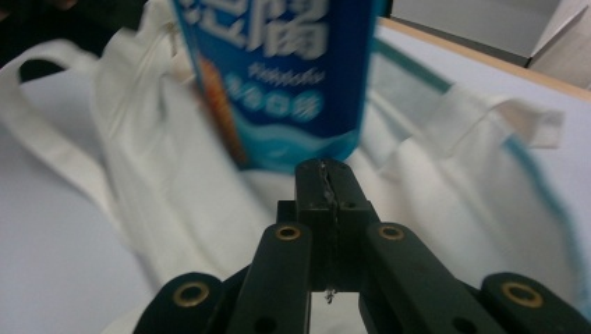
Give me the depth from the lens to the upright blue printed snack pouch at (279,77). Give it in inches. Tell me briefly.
I'd estimate 6.0 inches.
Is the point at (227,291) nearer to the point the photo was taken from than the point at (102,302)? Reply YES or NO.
YES.
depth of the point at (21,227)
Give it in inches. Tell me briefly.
Close to 9.0 inches.
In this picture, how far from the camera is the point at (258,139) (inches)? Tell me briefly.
Roughly 7.5 inches from the viewpoint.
